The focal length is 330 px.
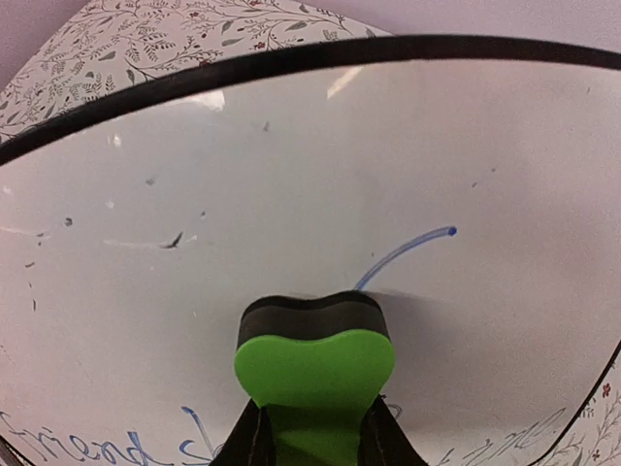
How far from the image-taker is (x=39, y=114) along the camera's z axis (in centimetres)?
34.6

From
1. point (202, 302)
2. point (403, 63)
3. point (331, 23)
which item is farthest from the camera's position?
point (331, 23)

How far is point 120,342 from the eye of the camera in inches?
3.45

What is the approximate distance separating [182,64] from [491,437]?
47.7 cm

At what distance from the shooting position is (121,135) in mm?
64

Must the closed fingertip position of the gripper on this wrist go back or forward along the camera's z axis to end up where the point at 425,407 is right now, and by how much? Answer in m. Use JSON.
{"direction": "forward", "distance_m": 0.022}

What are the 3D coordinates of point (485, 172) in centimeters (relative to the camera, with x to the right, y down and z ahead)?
(4.5, -1.5, 7.6)

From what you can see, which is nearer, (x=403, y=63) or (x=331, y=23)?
(x=403, y=63)

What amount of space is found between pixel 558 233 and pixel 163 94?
0.400ft

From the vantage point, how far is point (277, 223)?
7.7 cm

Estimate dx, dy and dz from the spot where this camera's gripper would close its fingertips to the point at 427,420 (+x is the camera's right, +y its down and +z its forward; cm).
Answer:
(4.8, 2.9, 2.7)

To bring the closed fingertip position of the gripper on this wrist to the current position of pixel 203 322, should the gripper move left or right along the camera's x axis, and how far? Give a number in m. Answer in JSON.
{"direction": "left", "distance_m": 0.032}

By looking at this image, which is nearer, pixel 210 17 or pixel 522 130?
pixel 522 130

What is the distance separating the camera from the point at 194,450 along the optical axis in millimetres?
114

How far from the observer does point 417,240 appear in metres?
0.083

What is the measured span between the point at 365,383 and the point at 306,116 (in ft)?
0.205

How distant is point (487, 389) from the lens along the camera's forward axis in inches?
4.62

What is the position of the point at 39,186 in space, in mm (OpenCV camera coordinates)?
(-71, -11, 65)

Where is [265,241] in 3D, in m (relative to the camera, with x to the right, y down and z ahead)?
(-0.011, 0.002, 0.079)

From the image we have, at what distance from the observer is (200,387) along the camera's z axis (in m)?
0.098

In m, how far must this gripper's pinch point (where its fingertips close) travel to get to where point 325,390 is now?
0.024

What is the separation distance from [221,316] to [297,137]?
52 millimetres

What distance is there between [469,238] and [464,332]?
36 millimetres

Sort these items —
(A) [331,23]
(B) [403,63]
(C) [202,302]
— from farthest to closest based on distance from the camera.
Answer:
(A) [331,23]
(C) [202,302]
(B) [403,63]

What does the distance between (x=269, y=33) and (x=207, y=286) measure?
16.14 inches

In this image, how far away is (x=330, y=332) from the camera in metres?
0.071

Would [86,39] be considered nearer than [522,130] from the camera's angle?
No
